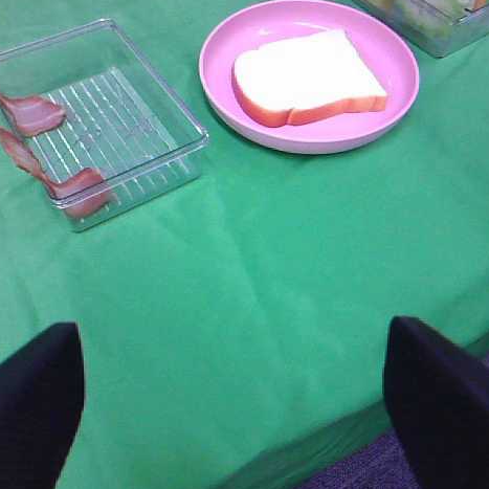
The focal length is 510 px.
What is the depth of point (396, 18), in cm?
57.7
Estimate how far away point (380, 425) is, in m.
0.37
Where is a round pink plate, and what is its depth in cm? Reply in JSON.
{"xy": [261, 23], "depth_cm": 55.3}
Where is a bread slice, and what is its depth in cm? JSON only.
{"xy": [312, 78], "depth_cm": 49.3}
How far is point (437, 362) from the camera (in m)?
0.10
